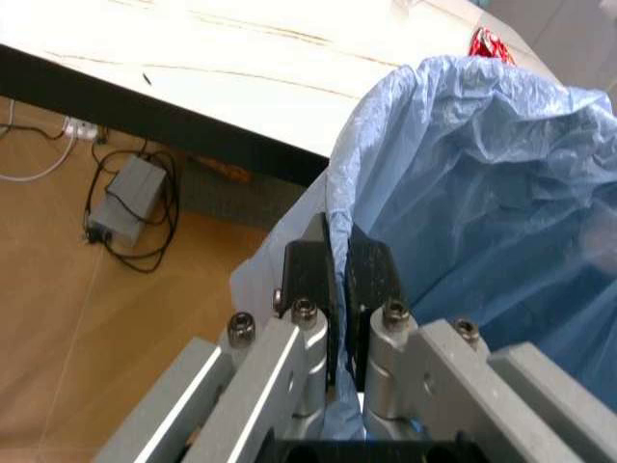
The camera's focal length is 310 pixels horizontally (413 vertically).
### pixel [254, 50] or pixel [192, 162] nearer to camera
Pixel [254, 50]

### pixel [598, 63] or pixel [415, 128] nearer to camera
Pixel [415, 128]

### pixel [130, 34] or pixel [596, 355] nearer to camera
Pixel [596, 355]

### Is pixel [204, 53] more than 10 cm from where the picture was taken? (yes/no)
Yes

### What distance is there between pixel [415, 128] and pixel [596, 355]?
16 cm

